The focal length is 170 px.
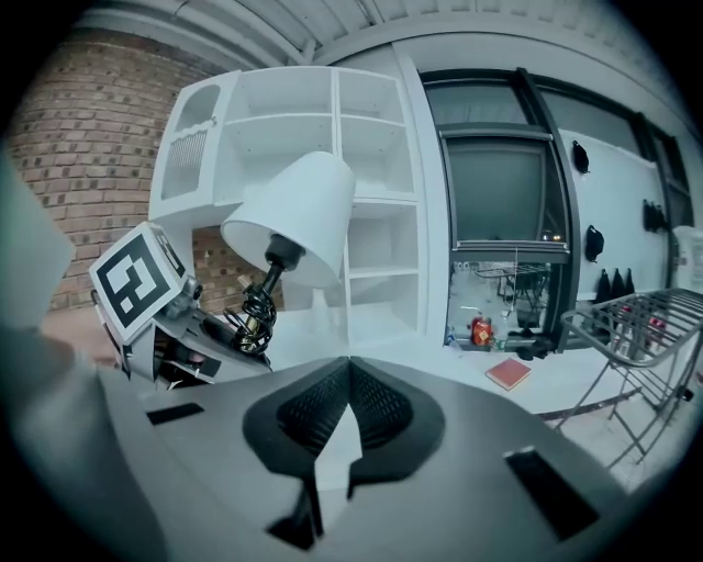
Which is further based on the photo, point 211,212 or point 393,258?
point 393,258

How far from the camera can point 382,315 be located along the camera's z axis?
0.789 metres

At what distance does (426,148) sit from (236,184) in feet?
2.939

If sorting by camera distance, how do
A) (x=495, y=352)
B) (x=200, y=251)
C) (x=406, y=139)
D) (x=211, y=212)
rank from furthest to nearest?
(x=495, y=352) → (x=200, y=251) → (x=406, y=139) → (x=211, y=212)

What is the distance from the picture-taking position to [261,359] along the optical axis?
0.155 metres

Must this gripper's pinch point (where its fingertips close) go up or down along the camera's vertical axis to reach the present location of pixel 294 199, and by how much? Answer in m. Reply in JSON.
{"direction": "up", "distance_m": 0.133}

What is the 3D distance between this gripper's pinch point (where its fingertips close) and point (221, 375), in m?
0.114

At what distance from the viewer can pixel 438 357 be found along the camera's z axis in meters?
0.461

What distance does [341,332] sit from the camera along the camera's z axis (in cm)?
64.1

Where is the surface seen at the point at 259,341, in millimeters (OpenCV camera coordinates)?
(-104, 71, 166)

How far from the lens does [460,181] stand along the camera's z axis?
87.8 cm

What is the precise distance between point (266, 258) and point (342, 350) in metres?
0.436

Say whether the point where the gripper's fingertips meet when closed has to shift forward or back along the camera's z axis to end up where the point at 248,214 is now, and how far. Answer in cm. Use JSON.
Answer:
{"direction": "forward", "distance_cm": 2.8}

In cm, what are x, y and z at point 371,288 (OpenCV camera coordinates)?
(10.7, 5.3, 91.3)

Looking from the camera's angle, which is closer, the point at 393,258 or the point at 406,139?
the point at 406,139

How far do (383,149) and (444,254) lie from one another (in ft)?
1.886

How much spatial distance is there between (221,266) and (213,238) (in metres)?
0.166

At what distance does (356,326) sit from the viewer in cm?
69.1

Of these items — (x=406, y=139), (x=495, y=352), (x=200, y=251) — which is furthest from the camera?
(x=495, y=352)

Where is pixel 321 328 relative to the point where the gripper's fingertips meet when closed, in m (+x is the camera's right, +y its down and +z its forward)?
(-0.118, 0.148, 0.534)

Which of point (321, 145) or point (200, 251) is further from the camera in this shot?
point (200, 251)

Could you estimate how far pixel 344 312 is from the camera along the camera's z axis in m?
0.571

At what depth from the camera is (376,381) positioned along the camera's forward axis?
78mm

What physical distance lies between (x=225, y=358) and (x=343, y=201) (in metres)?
0.212

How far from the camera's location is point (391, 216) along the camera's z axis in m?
0.704

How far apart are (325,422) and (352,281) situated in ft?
2.869

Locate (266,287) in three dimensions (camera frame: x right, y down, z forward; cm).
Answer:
(-10.1, 1.0, 18.2)
